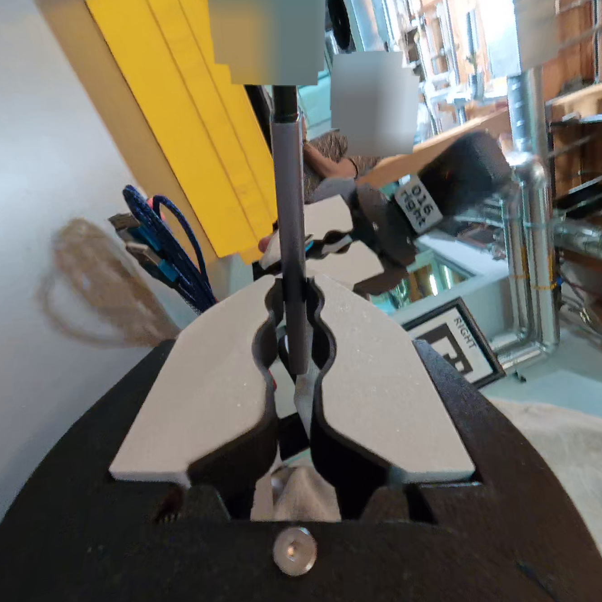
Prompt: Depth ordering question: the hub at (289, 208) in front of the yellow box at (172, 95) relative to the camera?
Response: Yep.

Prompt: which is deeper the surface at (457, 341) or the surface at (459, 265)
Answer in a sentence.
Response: Looking at the surface at (457, 341) and the surface at (459, 265), the one further back is the surface at (459, 265).

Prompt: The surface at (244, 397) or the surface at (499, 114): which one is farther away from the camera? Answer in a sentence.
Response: When the surface at (244, 397) and the surface at (499, 114) are compared by camera distance, the farther is the surface at (499, 114).

